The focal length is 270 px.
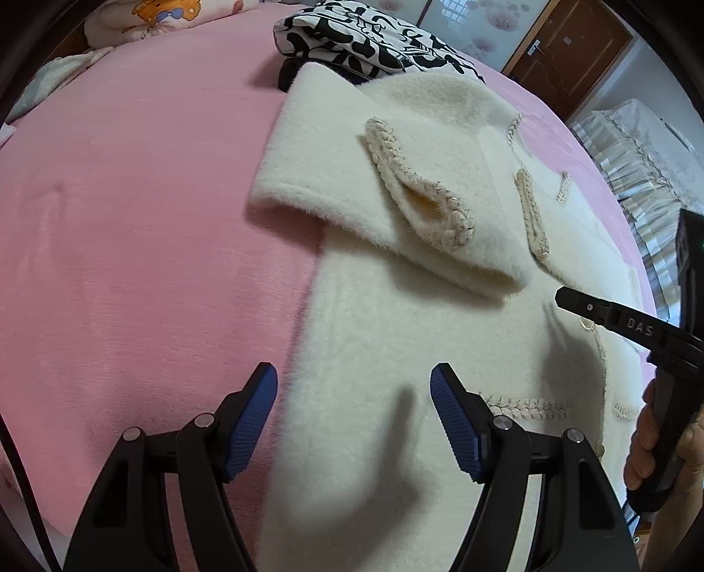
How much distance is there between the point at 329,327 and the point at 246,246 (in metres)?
0.071

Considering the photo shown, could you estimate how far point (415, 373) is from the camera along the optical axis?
0.144 m

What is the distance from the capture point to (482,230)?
15.2 centimetres

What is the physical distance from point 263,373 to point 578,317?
0.298m

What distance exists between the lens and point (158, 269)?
0.133 m

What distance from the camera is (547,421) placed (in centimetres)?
15.5

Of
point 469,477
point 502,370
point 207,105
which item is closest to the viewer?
point 469,477

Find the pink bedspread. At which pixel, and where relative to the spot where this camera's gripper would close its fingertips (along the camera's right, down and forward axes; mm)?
[132,221], offset (-152, -89, 7)

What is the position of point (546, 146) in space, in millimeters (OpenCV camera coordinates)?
(464, -360, 436)

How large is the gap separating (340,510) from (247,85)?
40.8cm

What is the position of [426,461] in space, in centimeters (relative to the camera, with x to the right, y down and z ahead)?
(4.3, 9.1, 12.6)

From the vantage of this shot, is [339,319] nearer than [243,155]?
Yes

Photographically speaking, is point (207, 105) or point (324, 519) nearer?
point (324, 519)

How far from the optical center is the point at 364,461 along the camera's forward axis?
0.119m

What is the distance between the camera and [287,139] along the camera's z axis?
17.5 cm

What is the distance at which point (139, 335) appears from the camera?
116mm

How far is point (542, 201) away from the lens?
0.282 meters

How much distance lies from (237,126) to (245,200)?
10.2cm
